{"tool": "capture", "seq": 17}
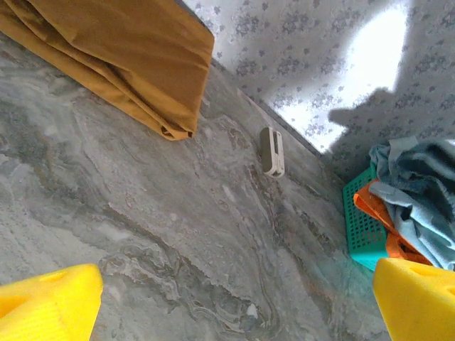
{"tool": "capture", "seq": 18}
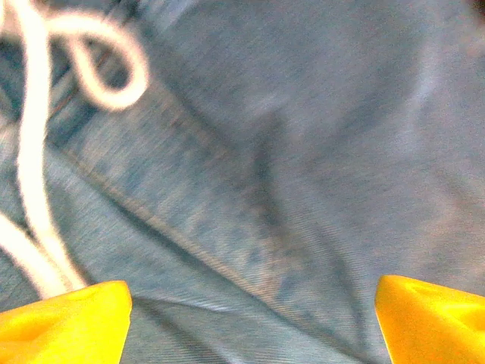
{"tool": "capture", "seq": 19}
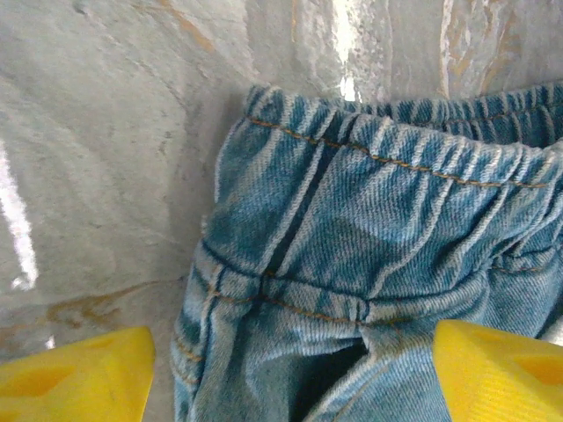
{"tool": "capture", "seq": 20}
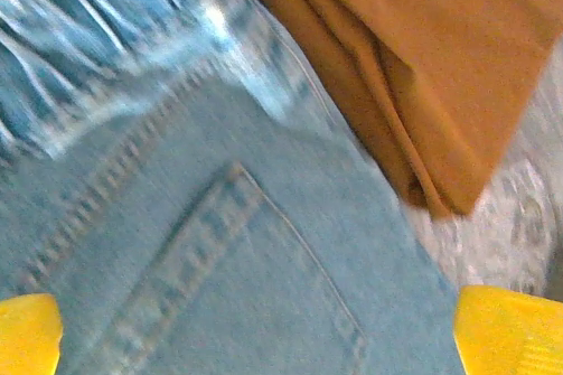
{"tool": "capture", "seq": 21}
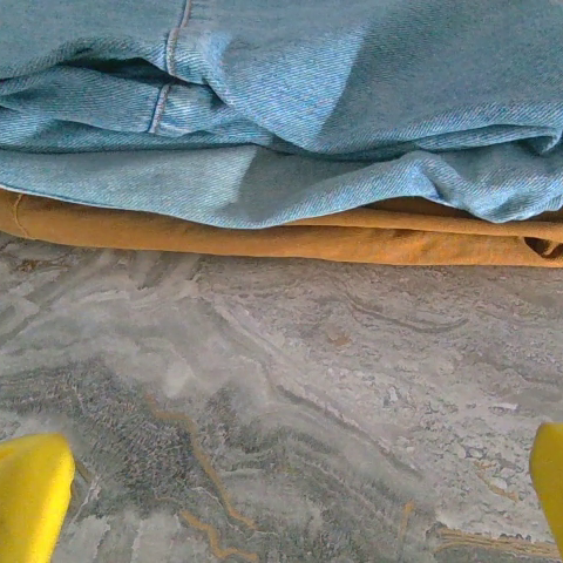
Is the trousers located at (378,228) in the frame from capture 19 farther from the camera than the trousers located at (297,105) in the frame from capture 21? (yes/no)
no
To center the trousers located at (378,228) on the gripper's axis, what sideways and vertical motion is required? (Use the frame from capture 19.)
2.8cm to the right, then 1.9cm up
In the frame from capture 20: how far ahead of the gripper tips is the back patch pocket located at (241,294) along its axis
9.3cm
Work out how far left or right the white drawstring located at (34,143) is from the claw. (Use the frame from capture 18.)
9.0cm to the left
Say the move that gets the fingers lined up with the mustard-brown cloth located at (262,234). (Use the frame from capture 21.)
1.5cm to the left, then 0.4cm up
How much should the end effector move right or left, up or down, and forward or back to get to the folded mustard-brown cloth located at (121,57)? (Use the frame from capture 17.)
15.0cm to the left, then 5.0cm up, then 32.6cm forward
